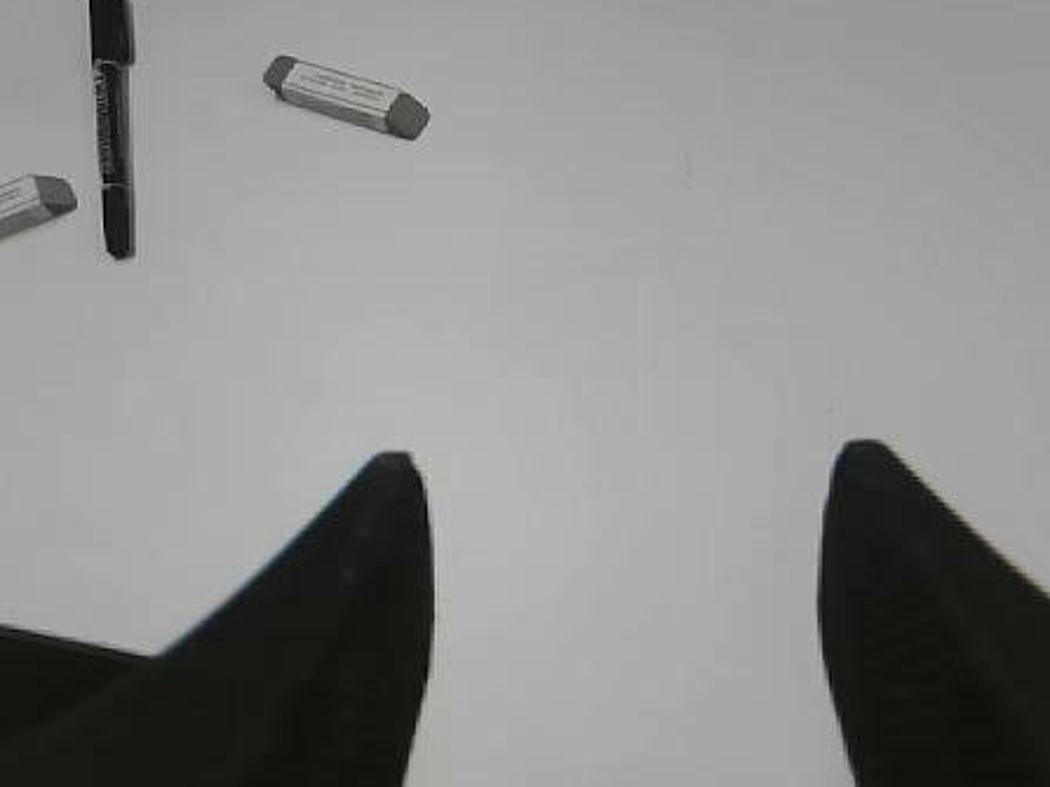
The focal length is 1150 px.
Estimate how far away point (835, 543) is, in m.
0.114
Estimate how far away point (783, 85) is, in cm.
46.2
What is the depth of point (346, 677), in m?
0.088
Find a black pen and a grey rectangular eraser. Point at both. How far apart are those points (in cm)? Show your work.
Black pen: pixel (109, 5), depth ≈ 47.4 cm
Grey rectangular eraser: pixel (353, 99), depth ≈ 44.8 cm
Gap across the image ≈ 11.4 cm
Depth gap = 47.4 − 44.8 = 2.6 cm
Distance = √(gap across the image² + depth gap²) = √(11.4² + 2.6²) = 11.7 cm
